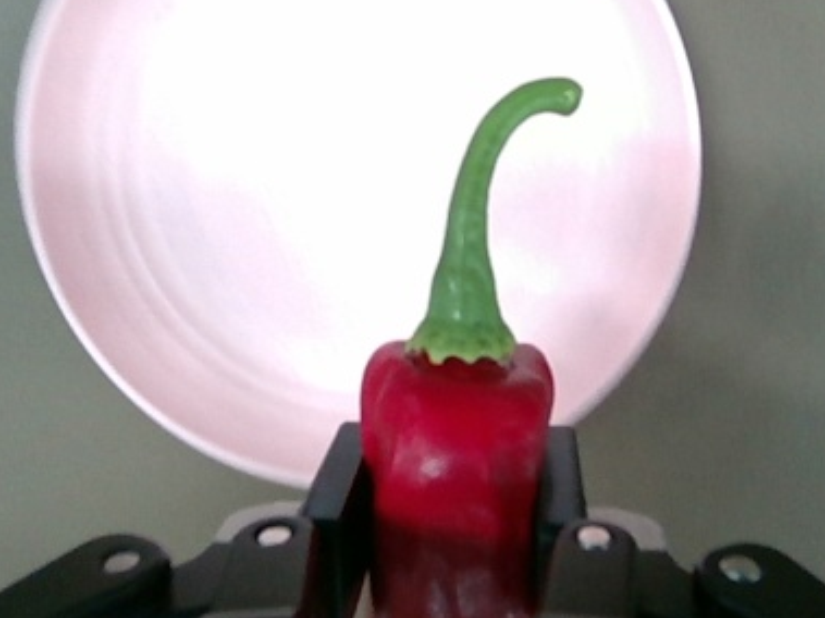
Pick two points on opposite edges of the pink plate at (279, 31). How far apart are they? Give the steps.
Actual size ≈ 19.5 cm
Edges: (25, 206), (682, 54)
Size in the image = √((682 - 25)² + (206 - 54)²) = 674 px
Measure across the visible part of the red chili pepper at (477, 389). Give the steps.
Actual size ≈ 3.3 cm
Edges: (365, 379), (551, 396)
Size in the image = √((551 - 365)² + (396 - 379)²) = 187 px
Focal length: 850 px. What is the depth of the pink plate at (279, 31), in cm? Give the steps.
Depth = focal length · actual size / size in the image = 850 · 19.5 / 674 = 24.6 cm
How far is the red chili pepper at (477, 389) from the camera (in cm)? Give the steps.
Depth = focal length · actual size / size in the image = 850 · 3.3 / 187 = 15.0 cm
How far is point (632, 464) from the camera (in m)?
0.276
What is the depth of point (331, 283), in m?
0.265
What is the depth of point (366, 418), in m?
0.146
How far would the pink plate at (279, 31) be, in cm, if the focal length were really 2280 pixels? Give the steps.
Depth = focal length · actual size / size in the image = 2280 · 19.5 / 674 = 66.0 cm
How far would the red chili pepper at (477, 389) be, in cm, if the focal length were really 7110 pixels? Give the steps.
Depth = focal length · actual size / size in the image = 7110 · 3.3 / 187 = 125.5 cm
